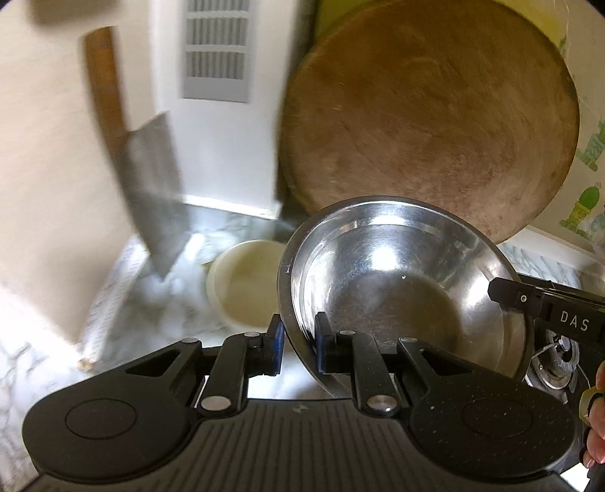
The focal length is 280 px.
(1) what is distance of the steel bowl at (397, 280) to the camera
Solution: 21.2 cm
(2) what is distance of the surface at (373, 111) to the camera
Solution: 24.3 cm
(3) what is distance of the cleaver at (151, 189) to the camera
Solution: 27.3 cm
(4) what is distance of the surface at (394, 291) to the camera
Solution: 20.7 cm
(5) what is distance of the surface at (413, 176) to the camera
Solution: 29.9 cm
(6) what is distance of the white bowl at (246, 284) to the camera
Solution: 31.4 cm
